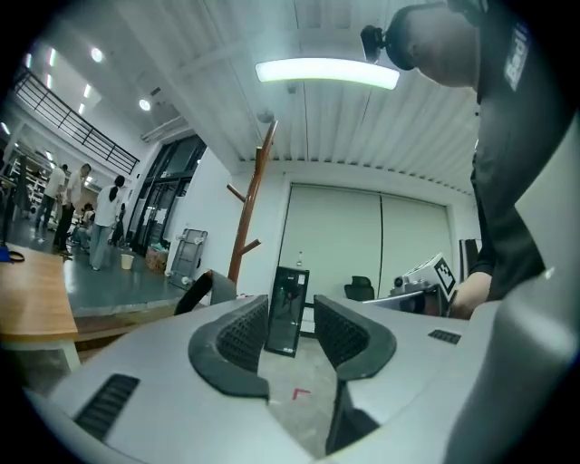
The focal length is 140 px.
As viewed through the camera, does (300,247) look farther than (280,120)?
Yes

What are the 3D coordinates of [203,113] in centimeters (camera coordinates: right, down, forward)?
(-118.8, -159.2, 133.9)

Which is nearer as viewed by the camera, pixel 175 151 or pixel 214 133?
pixel 214 133

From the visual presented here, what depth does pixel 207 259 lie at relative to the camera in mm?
2205

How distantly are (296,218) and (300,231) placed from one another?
9.68 inches

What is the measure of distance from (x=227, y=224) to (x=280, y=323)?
182.0cm

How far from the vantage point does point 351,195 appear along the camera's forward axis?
242.7 centimetres

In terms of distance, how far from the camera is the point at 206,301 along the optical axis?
1.877 m

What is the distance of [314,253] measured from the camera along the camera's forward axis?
2.244m

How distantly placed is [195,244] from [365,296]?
2951 mm

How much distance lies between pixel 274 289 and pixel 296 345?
0.727 metres

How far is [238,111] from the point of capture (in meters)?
1.455

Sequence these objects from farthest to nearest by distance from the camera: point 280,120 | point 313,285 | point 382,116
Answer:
point 313,285 → point 280,120 → point 382,116

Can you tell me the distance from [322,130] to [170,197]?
420.9 cm

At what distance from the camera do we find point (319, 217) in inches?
94.45

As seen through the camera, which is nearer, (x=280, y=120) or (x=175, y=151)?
(x=280, y=120)

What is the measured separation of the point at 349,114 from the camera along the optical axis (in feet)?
4.360

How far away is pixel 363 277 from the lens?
5.953ft

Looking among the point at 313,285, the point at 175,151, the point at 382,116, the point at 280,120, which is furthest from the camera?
the point at 175,151

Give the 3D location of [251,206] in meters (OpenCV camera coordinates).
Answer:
(-0.130, -0.080, 0.444)

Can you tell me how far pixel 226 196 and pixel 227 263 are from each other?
1.295 meters

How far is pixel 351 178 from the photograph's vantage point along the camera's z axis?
2.244 metres

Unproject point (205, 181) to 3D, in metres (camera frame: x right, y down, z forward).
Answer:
(-1.909, -1.085, 2.690)
